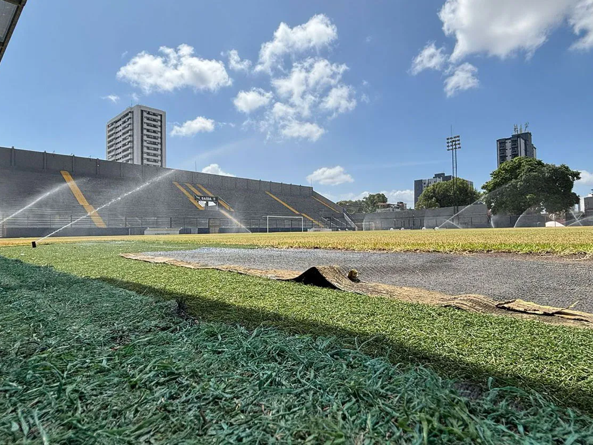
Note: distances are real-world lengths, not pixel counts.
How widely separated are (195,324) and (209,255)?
456 centimetres

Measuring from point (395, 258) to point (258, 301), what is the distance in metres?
3.30

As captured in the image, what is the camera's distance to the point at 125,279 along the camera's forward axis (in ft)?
9.04

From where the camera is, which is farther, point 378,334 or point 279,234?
point 279,234

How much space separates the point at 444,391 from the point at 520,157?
45028 millimetres

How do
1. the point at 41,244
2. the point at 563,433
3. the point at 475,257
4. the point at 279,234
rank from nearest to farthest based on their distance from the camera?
the point at 563,433 < the point at 475,257 < the point at 41,244 < the point at 279,234

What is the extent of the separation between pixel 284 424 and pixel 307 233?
1985 cm

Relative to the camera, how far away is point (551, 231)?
12.8 m

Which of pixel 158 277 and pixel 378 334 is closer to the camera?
pixel 378 334

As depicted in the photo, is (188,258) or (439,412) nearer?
(439,412)

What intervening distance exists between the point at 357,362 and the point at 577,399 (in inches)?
20.3

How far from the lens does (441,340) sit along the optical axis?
1.19 metres

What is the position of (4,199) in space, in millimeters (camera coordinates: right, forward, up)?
(-21368, 25992, 1704)

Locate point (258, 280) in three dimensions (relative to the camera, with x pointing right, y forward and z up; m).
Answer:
(-0.29, 2.66, -0.46)

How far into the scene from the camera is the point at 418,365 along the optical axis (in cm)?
94

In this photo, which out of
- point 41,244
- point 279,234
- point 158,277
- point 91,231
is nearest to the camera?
point 158,277

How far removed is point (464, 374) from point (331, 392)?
15.8 inches

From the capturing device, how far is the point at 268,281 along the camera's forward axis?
2640 millimetres

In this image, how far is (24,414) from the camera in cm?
69

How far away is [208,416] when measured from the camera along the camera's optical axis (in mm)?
659

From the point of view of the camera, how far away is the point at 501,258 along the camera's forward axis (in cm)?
410

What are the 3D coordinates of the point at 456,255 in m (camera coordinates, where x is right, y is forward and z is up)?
(2.33, 4.77, -0.47)

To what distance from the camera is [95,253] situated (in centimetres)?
586
